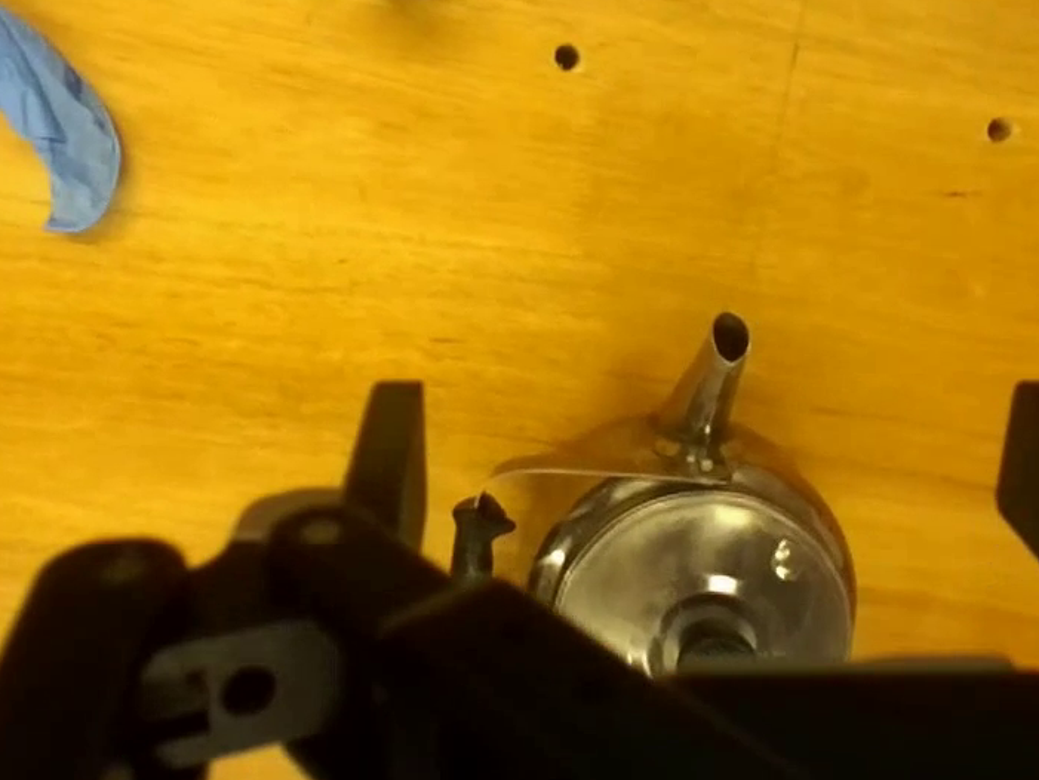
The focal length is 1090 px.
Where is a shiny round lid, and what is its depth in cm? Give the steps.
Position in the image: (698, 582)
Opposite edges: (543, 588), (845, 572)
Size in pixels = √((845 - 543)² + (588 - 572)²) = 302 px
Real size ≈ 9.5 cm
Distance = focal length · real size / size in pixels = 1090 · 9.5 / 302 = 34.3 cm
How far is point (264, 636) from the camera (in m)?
0.11
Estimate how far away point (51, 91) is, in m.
0.38
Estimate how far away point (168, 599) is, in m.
0.10
